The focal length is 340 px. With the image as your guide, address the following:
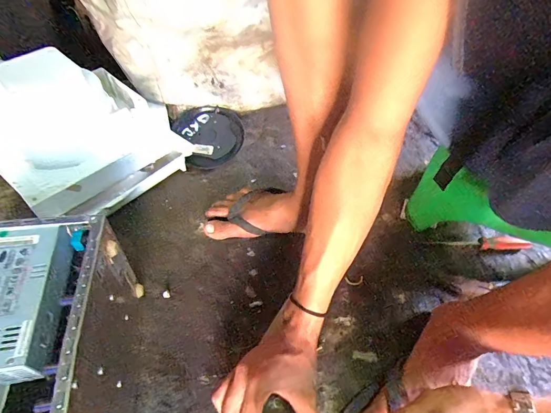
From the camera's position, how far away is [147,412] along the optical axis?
0.424m

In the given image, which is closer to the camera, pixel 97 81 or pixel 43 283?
pixel 43 283

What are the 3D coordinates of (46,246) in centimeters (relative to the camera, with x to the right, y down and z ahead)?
(-23.2, 4.1, 34.7)

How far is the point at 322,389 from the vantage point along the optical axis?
0.454 meters

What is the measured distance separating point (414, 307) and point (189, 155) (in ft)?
1.574

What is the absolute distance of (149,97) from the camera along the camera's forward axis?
2.373ft

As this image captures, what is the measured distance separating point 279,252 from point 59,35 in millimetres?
615

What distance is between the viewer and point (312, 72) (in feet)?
1.369

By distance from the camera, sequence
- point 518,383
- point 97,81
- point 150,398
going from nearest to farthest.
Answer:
1. point 150,398
2. point 518,383
3. point 97,81

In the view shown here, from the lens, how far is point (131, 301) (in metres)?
0.506

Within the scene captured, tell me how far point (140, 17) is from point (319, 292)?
0.540m

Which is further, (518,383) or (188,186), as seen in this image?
(188,186)

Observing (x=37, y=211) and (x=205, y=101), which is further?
(x=205, y=101)

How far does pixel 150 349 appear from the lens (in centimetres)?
47.0

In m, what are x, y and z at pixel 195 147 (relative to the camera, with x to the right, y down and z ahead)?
(-0.160, -0.117, 0.683)

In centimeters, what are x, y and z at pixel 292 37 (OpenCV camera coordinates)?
(1.9, -19.2, 38.9)

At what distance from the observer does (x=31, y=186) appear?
20.98 inches

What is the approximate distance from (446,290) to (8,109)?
2.376ft

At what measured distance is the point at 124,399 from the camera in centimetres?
42.6

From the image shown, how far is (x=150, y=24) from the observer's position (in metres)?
0.603

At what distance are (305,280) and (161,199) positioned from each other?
13.70 inches

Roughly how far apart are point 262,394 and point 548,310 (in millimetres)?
282

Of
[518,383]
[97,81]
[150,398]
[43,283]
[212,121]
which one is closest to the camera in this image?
[43,283]
